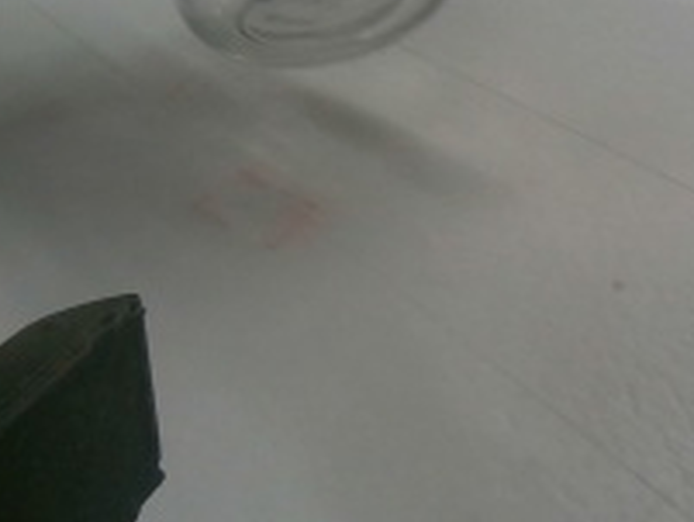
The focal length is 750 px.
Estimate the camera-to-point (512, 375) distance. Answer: about 20.6 centimetres
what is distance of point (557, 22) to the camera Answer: about 32.0 centimetres
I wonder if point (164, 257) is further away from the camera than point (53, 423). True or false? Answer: true
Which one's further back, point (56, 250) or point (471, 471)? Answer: point (56, 250)
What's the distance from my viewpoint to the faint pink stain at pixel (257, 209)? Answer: about 28.1 centimetres
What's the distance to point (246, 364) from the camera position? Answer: about 23.3 centimetres
